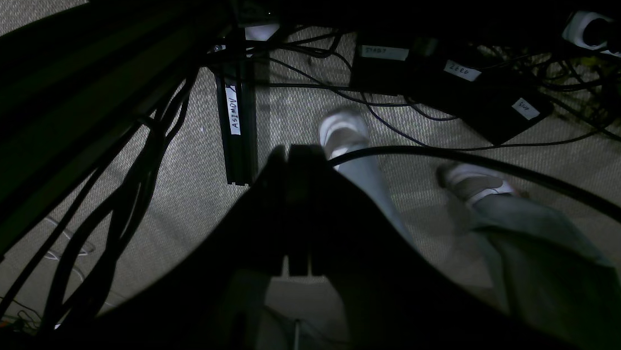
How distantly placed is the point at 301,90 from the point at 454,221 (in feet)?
1.650

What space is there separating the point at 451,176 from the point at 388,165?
13.9cm

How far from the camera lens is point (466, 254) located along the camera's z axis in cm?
82.2

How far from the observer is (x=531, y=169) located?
2.185 feet

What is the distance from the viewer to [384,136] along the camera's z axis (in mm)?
648

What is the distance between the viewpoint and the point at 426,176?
697 millimetres

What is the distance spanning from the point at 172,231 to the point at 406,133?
2.051 ft

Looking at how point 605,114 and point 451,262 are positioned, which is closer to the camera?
point 605,114

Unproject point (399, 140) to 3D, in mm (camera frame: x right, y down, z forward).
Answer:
(192, -73, 651)

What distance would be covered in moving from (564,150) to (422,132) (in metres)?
0.315

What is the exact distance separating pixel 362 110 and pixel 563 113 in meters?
0.405

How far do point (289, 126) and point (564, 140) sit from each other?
58.4cm

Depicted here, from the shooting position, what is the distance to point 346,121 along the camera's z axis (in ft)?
1.996

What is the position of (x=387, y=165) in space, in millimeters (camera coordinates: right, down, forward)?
(175, -21, 689)

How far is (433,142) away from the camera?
0.646 m

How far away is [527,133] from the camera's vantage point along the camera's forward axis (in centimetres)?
62.2

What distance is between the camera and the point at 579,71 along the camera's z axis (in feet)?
1.757

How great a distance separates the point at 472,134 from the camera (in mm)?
633

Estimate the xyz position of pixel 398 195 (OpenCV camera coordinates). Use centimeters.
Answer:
(21.4, 5.0, 72.9)
